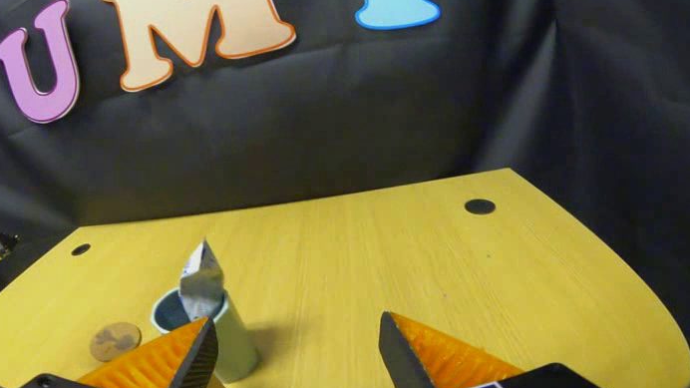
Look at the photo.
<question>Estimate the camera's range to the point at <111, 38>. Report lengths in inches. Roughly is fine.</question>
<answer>It's about 18 inches away.</answer>
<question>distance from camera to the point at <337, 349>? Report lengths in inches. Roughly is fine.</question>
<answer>The depth is 12 inches.</answer>
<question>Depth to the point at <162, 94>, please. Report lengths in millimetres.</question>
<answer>Around 550 millimetres.</answer>
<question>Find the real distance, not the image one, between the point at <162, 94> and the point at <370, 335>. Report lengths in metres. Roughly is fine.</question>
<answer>approx 0.62 metres</answer>
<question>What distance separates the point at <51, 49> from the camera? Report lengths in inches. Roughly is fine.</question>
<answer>Roughly 16 inches.</answer>
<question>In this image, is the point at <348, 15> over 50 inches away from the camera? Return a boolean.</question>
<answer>False</answer>
